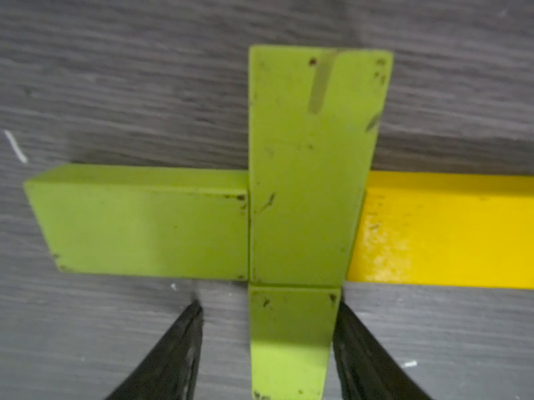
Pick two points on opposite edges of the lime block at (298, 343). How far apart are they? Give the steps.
Actual size ≈ 2.8 cm
Edges: (250, 342), (331, 345)
Size in pixels = √((331 − 250)² + (345 − 342)²) = 81 px
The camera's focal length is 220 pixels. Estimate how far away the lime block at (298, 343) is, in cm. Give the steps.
Distance from the camera = focal length × actual size / size in pixels = 220 × 2.8 / 81 = 7.6 cm
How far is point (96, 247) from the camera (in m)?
0.065
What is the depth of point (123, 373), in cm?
11.4
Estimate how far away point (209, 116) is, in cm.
6.4
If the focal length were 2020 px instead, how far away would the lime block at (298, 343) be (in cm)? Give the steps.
Distance from the camera = focal length × actual size / size in pixels = 2020 × 2.8 / 81 = 69.8 cm
